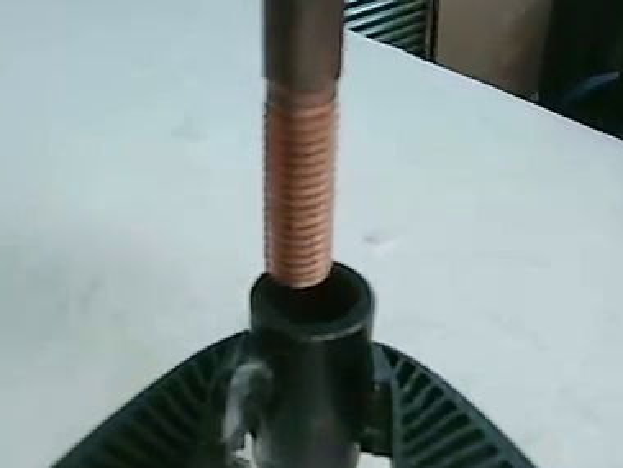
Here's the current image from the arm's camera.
Which is the more faraway one, the spot at pixel column 420, row 171 or the spot at pixel column 495, row 40? Tell me briefly.
=> Looks like the spot at pixel column 495, row 40.
What depth would a depth sensor at the camera report for the black sleeve at pixel column 312, row 380? Tell me briefly.
=> Maybe 11.5cm.
In this picture, how far from the camera is the spot at pixel column 423, row 408? Tell me briefly.
=> Close to 11.0cm.
Tell me the distance from the viewpoint to the spot at pixel column 4, row 429. Tell me briefly.
=> About 26.0cm.
What distance is the spot at pixel column 184, row 15 from the camera at? Tell me briefly.
=> Somewhere near 59.7cm.
How far off is the spot at pixel column 277, row 209 from whoever took this picture? Tell me briefly.
=> Estimated at 10.8cm.
Roughly how far is the spot at pixel column 4, row 429 from the black sleeve at pixel column 312, row 380 in the actual scene? Tell me briefly.
=> Looks like 18.5cm.
